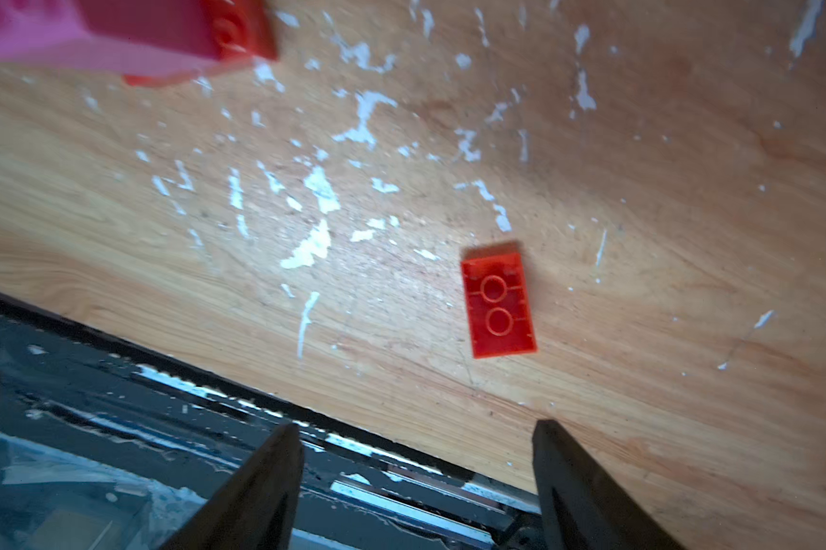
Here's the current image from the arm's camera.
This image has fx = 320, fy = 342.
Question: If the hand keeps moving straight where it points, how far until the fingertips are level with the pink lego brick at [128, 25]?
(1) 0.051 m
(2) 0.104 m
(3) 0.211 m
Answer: (1) 0.051 m

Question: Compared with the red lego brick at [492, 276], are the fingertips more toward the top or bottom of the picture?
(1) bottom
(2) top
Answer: (1) bottom

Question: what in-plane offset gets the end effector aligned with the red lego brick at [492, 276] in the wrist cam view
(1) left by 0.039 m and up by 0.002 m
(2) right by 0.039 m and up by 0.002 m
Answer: (2) right by 0.039 m and up by 0.002 m

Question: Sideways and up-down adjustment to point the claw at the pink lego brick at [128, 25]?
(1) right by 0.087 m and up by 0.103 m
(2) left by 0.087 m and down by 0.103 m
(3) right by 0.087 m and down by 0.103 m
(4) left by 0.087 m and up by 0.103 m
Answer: (4) left by 0.087 m and up by 0.103 m

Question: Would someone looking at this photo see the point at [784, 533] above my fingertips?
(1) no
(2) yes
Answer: (1) no

